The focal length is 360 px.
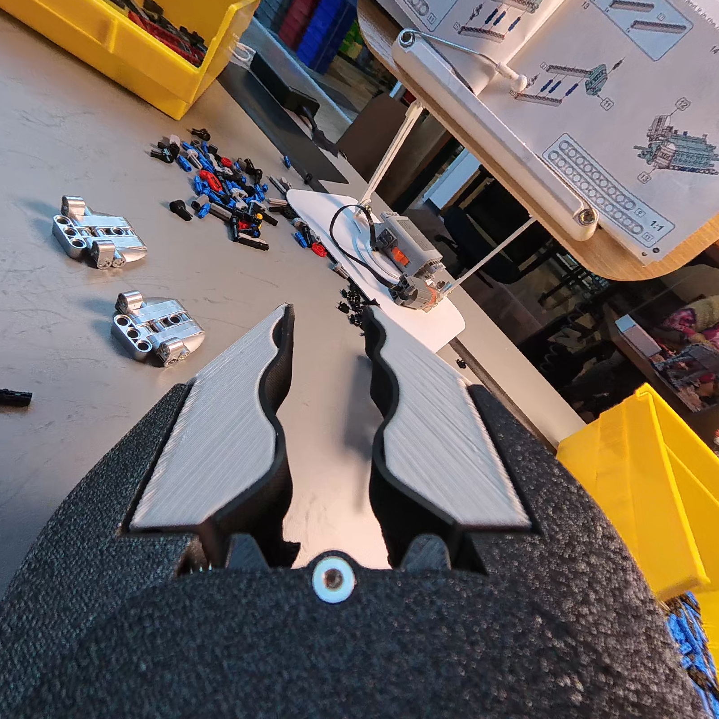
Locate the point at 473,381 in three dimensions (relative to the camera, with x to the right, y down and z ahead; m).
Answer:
(0.114, 0.021, 0.383)

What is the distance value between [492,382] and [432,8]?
1.090ft

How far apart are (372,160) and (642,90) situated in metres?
2.449

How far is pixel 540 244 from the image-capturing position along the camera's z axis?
2106 millimetres

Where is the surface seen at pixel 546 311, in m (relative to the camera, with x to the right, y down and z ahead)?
(2.036, -0.544, 4.142)

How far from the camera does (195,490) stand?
0.220 ft

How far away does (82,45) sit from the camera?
10.22 inches

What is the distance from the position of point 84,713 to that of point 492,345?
494 mm

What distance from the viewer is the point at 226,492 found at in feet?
0.220

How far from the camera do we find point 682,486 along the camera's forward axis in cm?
38.2

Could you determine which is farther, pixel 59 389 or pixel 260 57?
pixel 260 57

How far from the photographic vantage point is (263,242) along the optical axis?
0.920 ft

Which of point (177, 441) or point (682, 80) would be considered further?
point (682, 80)

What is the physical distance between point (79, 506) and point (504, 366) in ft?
1.529

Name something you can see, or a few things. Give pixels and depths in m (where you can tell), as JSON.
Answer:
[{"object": "short black beam", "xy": [1, 397], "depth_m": 0.121}, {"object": "black cable", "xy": [332, 231]}]

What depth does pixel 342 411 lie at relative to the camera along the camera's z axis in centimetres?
23.6

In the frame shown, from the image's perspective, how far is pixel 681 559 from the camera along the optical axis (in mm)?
170

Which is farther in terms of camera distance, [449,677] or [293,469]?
[293,469]
